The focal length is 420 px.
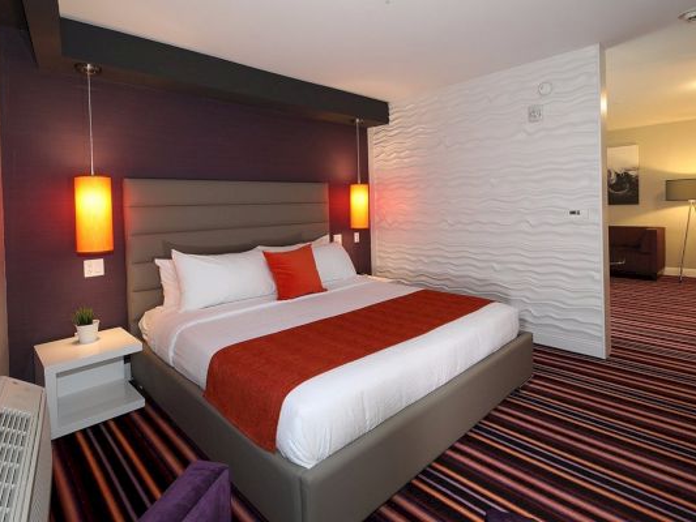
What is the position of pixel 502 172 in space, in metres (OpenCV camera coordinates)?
(1.39, -0.79, 3.85)

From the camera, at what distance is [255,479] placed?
5.72ft

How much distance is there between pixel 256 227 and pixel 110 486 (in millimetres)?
2267

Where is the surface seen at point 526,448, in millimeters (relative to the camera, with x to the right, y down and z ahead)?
(938, 984, 2250)

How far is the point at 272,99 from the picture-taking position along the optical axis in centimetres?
357

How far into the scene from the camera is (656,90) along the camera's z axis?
4869 mm

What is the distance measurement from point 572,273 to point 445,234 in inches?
49.1

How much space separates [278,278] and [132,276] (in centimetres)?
105

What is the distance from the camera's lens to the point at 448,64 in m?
3.55

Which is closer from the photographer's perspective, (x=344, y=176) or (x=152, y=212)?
(x=152, y=212)

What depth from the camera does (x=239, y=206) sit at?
3.65m

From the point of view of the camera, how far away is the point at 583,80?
3.30m

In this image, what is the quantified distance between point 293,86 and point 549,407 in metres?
3.19

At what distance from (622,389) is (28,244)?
404 cm

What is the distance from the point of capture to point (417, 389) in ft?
6.69

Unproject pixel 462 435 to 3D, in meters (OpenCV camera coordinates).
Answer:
(0.62, 0.95, 2.32)

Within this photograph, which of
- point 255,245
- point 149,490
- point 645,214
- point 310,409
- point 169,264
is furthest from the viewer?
point 645,214

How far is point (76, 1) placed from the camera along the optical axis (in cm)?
233

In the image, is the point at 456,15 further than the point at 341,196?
No

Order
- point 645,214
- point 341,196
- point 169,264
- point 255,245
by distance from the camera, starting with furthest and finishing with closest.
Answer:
1. point 645,214
2. point 341,196
3. point 255,245
4. point 169,264

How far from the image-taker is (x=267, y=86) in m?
3.54

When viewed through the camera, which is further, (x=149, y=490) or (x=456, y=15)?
(x=456, y=15)

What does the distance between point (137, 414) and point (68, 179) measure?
1.63m
